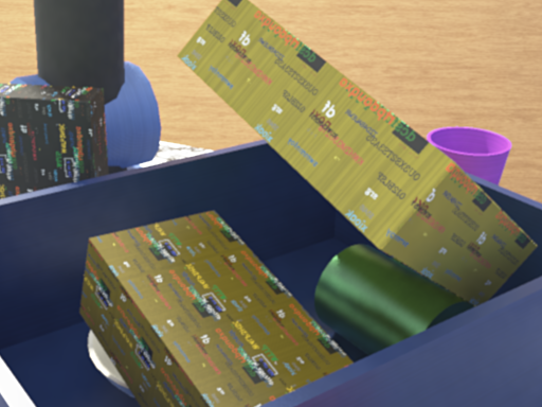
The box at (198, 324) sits 1.5 feet from the camera.
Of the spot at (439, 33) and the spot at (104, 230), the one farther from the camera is the spot at (439, 33).
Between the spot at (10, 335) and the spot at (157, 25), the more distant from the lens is the spot at (157, 25).
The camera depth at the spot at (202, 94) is 9.6 feet.
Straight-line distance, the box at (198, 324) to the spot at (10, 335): 0.7 feet.
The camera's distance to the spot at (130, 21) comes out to 9.3 feet.
